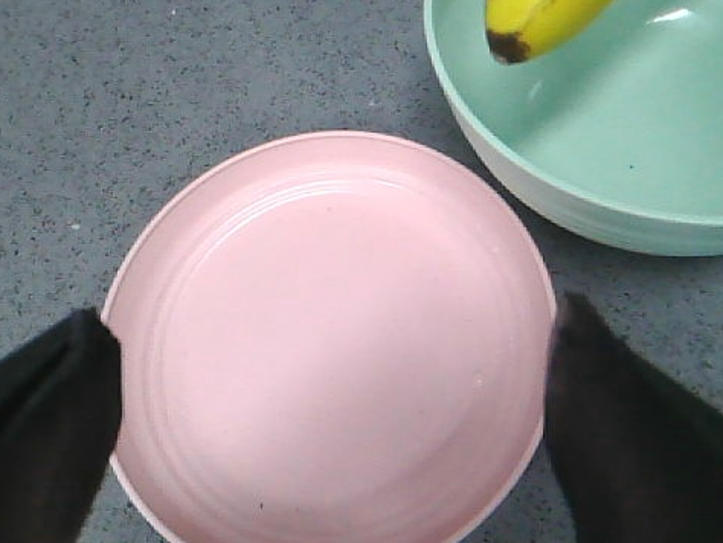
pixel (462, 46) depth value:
31.8 cm
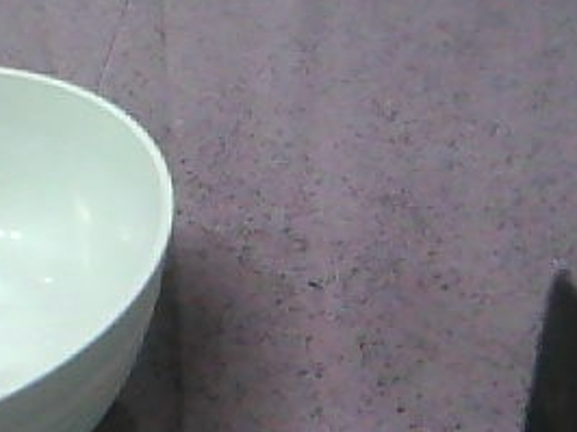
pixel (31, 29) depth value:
65.1 cm
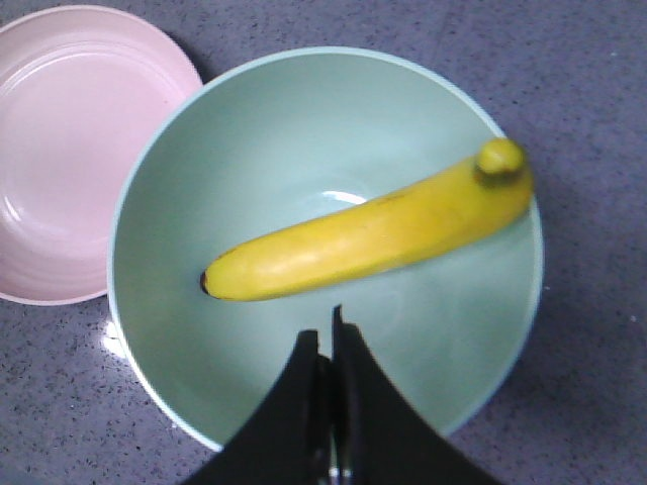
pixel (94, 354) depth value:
32.6 cm
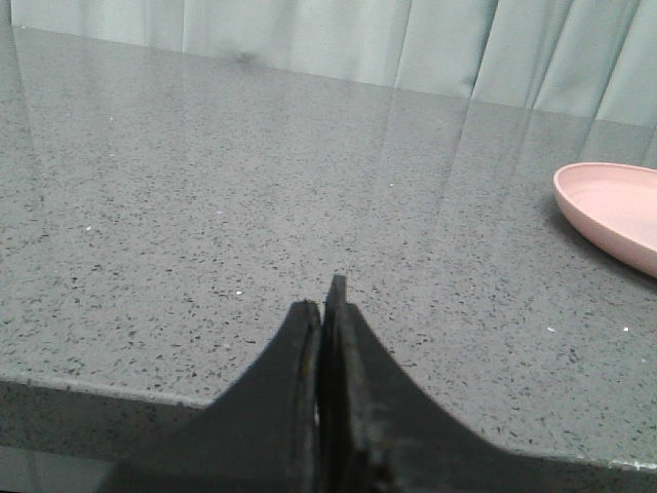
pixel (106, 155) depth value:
37.8 cm
